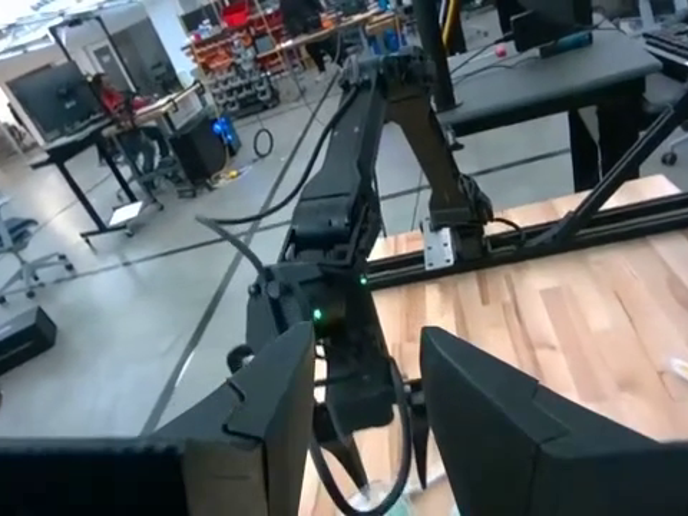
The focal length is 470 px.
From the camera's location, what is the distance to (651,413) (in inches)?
20.10

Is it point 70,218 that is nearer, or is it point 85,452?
point 85,452

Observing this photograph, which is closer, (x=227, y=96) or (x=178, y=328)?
(x=178, y=328)

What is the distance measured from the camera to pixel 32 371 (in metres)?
2.59

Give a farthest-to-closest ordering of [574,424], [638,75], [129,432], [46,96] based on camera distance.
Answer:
[46,96] → [129,432] → [638,75] → [574,424]

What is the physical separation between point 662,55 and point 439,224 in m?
0.62

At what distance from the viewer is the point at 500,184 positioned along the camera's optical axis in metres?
2.65

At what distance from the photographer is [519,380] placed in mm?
77

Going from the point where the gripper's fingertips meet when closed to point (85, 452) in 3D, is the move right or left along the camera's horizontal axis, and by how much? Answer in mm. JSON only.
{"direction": "left", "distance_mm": 26}

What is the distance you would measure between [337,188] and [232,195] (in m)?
3.56

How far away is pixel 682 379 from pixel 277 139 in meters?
4.37

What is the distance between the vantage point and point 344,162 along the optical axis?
0.43 meters

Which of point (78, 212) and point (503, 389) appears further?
point (78, 212)

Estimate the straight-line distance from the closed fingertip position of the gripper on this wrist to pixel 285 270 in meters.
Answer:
0.24

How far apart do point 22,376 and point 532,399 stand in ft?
10.59

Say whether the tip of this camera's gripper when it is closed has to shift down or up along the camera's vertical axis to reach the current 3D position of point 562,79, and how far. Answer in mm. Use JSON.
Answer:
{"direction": "up", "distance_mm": 400}

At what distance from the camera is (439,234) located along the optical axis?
2.724 ft

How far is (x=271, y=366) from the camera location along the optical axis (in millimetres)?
82

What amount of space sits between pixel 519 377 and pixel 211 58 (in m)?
5.44

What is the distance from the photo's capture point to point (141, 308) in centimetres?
279.5

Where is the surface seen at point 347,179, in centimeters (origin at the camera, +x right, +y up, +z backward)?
(0.2, 6.9, -41.5)

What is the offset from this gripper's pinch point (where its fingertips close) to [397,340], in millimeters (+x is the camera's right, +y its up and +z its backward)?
(77, -109, -622)

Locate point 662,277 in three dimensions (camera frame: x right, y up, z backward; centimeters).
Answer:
(44.5, -2.7, -66.3)

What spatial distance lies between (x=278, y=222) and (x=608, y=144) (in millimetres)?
2355

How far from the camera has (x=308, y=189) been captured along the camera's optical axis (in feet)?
1.42

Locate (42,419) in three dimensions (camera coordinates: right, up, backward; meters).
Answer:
(-1.481, -0.790, -2.187)

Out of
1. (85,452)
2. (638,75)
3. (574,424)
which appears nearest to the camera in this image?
(85,452)
